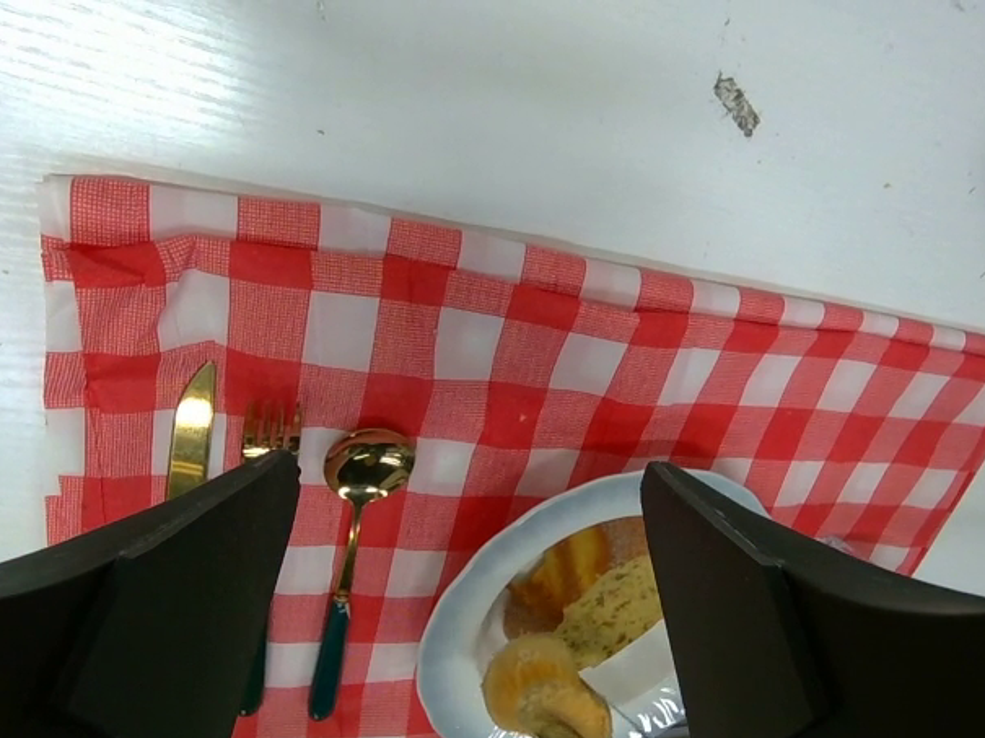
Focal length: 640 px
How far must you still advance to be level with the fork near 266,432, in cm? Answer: Roughly 7.5 cm.
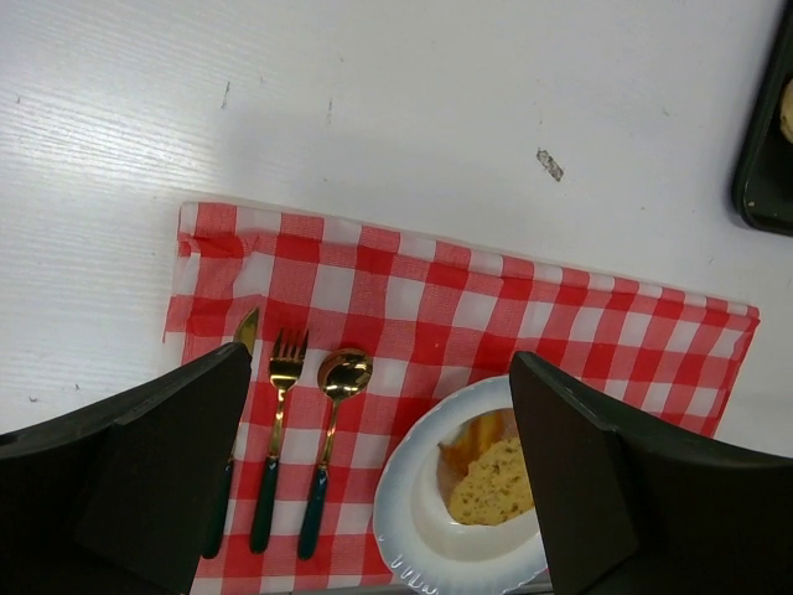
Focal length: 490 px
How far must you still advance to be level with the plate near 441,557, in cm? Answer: Roughly 1.0 cm.
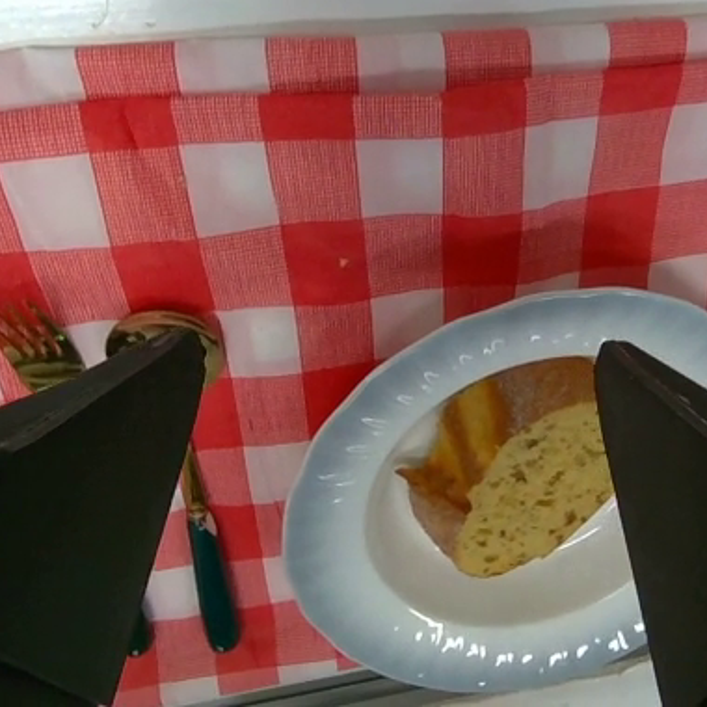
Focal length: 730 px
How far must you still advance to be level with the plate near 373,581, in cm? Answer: Roughly 0.9 cm.
